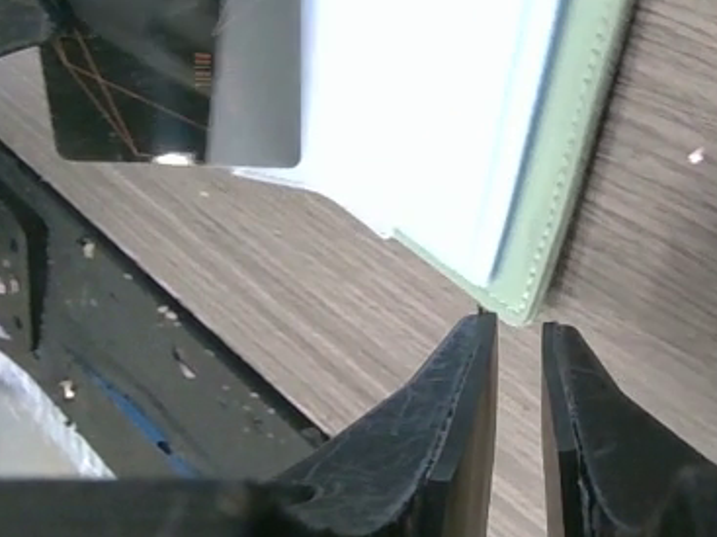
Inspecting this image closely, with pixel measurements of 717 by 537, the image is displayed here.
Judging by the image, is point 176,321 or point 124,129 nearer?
point 124,129

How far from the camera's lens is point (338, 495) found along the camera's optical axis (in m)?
0.076

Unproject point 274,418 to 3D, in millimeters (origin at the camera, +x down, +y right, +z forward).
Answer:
(47, -25, 279)

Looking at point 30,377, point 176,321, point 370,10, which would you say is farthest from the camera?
point 30,377

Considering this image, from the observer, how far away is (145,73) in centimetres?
19.4

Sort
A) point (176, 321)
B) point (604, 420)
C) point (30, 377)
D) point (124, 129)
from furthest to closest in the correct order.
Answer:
1. point (30, 377)
2. point (176, 321)
3. point (124, 129)
4. point (604, 420)

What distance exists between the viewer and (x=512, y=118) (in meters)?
0.159

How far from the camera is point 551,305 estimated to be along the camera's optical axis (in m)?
0.178

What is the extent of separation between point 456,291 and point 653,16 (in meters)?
0.082

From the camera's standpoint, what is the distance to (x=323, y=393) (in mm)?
255

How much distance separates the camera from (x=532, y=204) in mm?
164

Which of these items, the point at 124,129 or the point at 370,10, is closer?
the point at 370,10

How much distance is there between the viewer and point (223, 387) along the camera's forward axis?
29.8 centimetres

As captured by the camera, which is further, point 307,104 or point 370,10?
point 307,104

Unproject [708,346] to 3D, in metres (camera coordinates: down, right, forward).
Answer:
(0.015, 0.066, 0.150)

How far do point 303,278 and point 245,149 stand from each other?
0.171 feet

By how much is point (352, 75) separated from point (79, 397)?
0.246 meters

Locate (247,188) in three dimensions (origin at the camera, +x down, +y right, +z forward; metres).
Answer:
(-0.023, -0.031, 0.255)

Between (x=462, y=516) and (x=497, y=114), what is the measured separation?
90 mm

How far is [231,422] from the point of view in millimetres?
301

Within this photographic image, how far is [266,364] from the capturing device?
27.4cm

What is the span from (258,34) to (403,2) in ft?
0.123

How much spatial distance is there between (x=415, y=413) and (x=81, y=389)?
30.8cm
